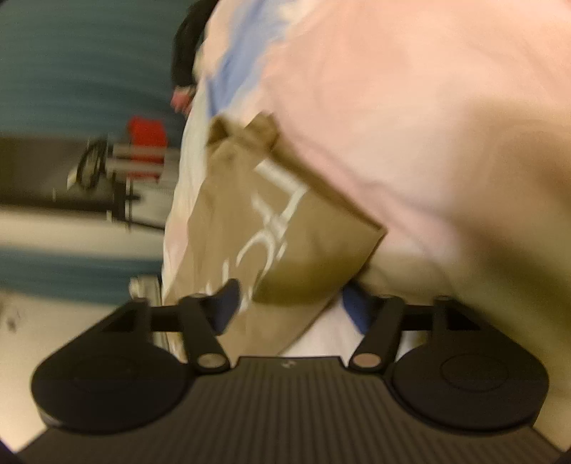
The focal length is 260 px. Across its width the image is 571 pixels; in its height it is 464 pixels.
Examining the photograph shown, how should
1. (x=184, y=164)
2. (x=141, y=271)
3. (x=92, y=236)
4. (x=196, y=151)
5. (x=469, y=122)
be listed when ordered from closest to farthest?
(x=469, y=122)
(x=196, y=151)
(x=184, y=164)
(x=92, y=236)
(x=141, y=271)

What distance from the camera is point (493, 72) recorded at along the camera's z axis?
69 millimetres

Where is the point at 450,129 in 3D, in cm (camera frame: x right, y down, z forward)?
(6.6, -3.7, 8.9)

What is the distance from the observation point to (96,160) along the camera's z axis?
97.5cm

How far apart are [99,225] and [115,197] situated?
25.1cm

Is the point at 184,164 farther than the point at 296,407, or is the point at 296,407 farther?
the point at 184,164

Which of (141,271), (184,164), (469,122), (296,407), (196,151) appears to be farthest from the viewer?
(141,271)

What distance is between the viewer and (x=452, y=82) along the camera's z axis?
0.281 feet

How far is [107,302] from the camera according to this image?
1.729 m

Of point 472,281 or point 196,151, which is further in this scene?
point 196,151

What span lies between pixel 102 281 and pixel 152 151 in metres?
1.239

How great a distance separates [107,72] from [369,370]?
171.2cm

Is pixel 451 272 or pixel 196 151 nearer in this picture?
pixel 451 272

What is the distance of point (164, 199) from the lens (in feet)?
5.627

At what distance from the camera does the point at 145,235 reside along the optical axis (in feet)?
5.883

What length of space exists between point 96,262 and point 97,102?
1.150 metres

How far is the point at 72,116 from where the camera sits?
107.2cm

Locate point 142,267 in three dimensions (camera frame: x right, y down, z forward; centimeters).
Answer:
(-112.3, 36.6, 179.2)

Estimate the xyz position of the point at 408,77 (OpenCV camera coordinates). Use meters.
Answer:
(0.057, -0.067, 0.104)

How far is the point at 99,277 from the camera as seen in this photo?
163.6 cm

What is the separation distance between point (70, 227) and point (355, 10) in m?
2.138

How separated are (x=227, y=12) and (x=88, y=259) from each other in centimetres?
194.7

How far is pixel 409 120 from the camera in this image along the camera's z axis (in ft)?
0.346
